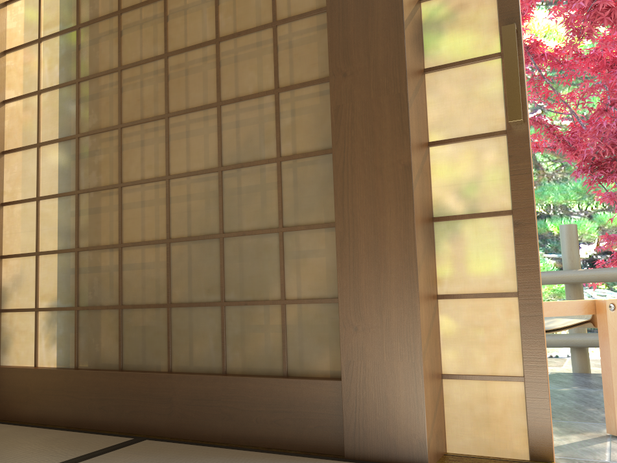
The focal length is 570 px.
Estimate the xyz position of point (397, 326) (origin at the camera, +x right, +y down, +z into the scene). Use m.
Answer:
(0.26, 0.28, 1.68)

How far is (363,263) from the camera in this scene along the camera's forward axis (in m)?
1.75

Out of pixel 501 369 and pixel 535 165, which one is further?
pixel 535 165

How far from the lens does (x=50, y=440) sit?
2094mm

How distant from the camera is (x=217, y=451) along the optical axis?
186 cm

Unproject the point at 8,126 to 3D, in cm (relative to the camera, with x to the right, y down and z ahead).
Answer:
(-144, -50, 278)

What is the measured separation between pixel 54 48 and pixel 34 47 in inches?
5.6

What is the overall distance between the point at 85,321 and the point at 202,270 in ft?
2.13

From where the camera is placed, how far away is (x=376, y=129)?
1765 millimetres

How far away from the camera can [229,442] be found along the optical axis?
1.98 meters

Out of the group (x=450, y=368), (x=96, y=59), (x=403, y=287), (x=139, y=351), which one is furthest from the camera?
(x=96, y=59)

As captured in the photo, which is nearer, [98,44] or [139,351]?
[139,351]

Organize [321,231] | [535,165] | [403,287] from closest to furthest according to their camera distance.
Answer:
[403,287] → [321,231] → [535,165]

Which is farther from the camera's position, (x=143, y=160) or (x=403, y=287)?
(x=143, y=160)

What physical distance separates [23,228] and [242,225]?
122 cm

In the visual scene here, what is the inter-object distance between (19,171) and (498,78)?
2.15 m

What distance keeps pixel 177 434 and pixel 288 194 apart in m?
0.96

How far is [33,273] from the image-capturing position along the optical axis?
2.60 meters

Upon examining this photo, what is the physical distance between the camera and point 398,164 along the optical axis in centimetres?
172

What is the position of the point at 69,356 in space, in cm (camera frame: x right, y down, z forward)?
(-102, 53, 245)

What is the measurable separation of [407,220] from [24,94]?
2017 millimetres

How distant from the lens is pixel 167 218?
2.25 meters

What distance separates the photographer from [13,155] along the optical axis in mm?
2736
